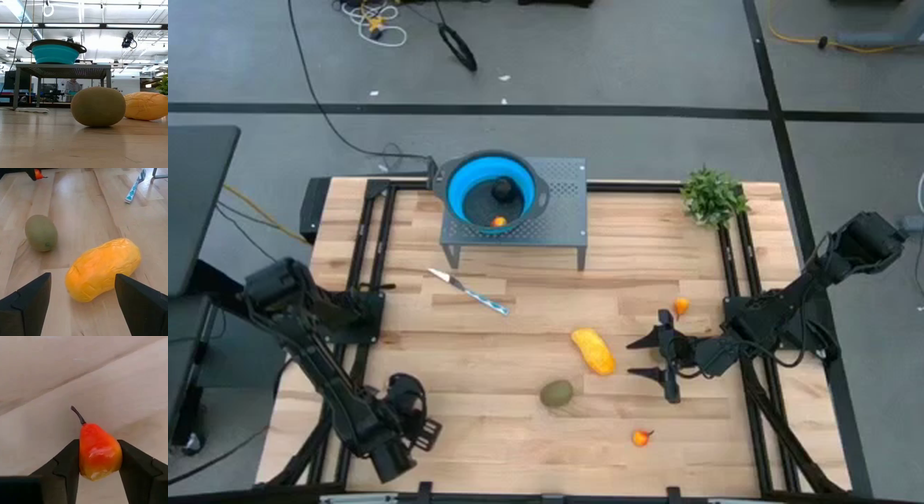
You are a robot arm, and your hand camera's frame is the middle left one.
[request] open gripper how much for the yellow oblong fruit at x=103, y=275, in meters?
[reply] 0.053
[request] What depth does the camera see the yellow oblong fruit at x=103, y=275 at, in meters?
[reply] 0.163
